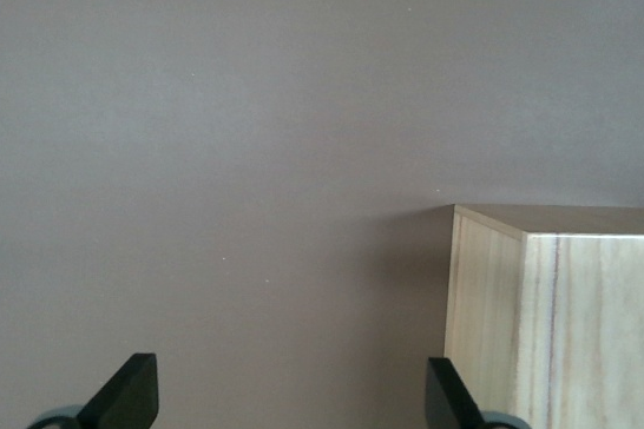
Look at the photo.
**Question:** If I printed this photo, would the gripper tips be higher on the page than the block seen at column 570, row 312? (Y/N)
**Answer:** N

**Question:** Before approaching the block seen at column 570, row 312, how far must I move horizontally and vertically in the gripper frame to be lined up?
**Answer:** 23.8 centimetres right, 5.2 centimetres down

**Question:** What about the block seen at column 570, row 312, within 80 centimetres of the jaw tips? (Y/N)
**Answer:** Y

